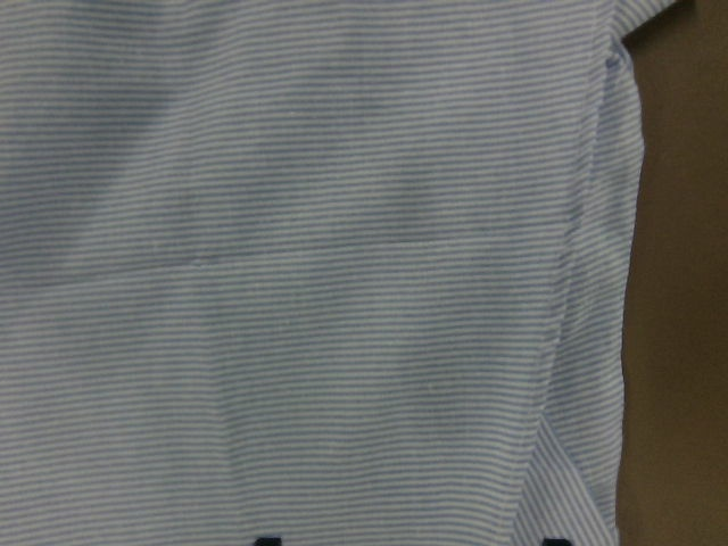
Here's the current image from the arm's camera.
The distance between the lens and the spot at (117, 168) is 18.5 cm.
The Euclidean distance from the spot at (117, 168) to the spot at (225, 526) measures 13.2 cm.
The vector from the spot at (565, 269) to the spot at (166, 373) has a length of 14.3 cm.
